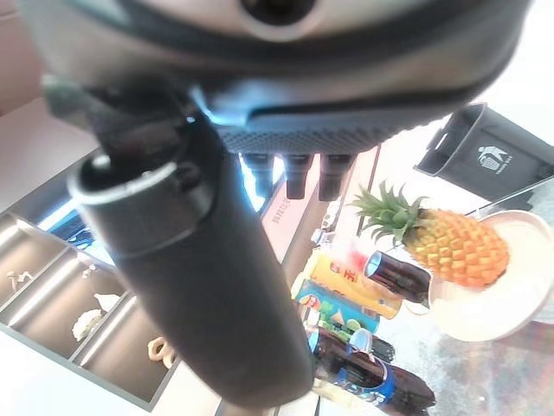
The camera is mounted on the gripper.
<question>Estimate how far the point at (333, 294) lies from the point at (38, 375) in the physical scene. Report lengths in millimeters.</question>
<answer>1291</answer>
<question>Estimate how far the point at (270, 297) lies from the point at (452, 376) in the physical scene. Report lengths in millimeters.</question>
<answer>428</answer>
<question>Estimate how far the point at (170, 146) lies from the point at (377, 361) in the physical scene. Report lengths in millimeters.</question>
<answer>411</answer>
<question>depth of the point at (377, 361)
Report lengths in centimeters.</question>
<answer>36.2</answer>
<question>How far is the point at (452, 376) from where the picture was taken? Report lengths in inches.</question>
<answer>14.1</answer>
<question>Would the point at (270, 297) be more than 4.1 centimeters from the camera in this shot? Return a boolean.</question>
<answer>true</answer>
